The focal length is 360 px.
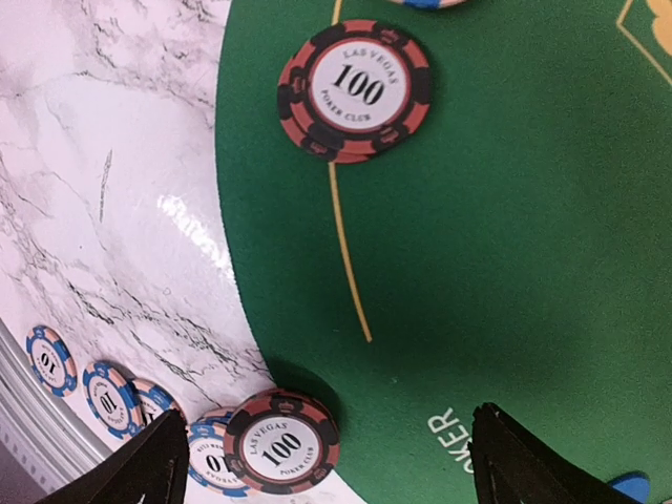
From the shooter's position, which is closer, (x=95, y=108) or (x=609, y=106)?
(x=609, y=106)

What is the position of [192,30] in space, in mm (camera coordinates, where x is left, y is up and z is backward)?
(48, 78, -107)

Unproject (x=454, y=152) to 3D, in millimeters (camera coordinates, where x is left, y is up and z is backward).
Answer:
(-38, 29, -101)

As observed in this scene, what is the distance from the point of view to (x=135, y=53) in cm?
11.1

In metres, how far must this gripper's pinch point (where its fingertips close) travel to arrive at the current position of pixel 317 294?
0.043

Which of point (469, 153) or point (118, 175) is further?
point (118, 175)

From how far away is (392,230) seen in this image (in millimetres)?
107

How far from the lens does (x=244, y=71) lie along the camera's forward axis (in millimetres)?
105

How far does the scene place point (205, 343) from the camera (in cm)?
12.6

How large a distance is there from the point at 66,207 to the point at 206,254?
7.4cm

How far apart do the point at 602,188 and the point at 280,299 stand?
114 mm

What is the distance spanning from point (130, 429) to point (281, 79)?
157 millimetres

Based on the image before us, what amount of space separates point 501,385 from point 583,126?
9.2cm

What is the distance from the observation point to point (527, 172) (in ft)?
0.322

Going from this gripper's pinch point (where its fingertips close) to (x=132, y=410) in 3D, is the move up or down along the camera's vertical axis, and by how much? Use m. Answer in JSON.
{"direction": "down", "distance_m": 0.018}

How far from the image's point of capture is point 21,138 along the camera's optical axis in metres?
0.126

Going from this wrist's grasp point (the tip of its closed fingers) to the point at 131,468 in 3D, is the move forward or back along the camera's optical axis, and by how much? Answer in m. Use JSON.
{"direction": "back", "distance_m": 0.032}

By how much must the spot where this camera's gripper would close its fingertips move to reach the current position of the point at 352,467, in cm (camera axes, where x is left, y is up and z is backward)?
(-0.9, -3.4, -3.1)

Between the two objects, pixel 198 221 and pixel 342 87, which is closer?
pixel 342 87

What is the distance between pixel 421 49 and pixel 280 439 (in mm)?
133

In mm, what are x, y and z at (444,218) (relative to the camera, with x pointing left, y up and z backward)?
(-35, 9, -105)

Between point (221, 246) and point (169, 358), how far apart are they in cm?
5.3

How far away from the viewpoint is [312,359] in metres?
0.118

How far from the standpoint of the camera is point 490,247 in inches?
4.09

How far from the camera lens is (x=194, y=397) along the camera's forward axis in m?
0.132
